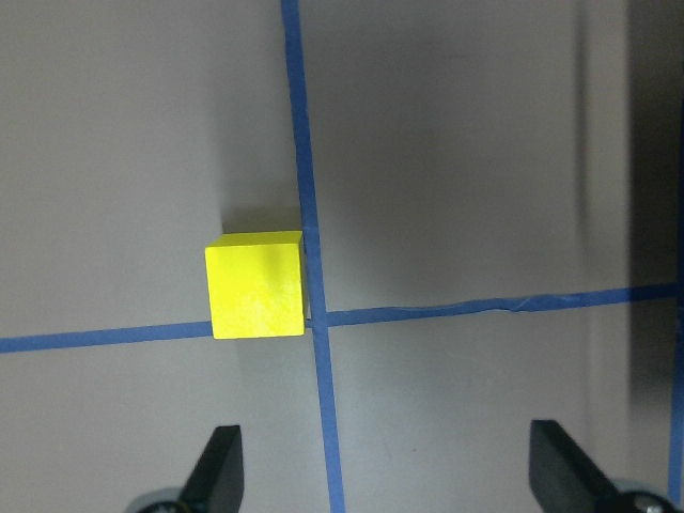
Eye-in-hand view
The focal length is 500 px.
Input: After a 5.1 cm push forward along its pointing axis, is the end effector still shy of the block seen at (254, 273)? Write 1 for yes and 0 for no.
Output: 1
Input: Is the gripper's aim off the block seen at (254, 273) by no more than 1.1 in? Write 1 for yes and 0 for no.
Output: 0
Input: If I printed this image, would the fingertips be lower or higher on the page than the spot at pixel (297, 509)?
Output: higher
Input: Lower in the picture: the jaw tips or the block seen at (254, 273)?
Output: the jaw tips
